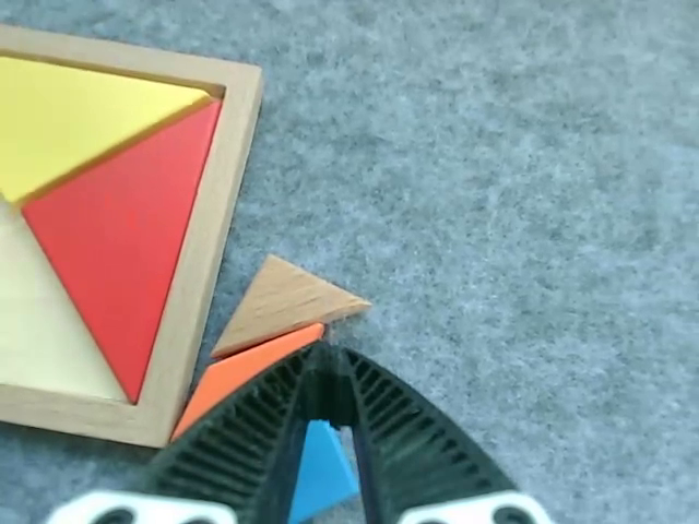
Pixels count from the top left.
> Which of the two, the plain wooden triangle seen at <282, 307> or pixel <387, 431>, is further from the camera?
plain wooden triangle seen at <282, 307>
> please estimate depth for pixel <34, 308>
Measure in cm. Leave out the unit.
14.5
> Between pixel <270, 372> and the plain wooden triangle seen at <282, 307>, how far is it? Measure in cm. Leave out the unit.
3.4
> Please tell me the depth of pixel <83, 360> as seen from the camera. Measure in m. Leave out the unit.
0.141
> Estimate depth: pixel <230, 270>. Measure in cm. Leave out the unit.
15.3
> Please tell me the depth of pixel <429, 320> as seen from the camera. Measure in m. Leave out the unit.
0.152
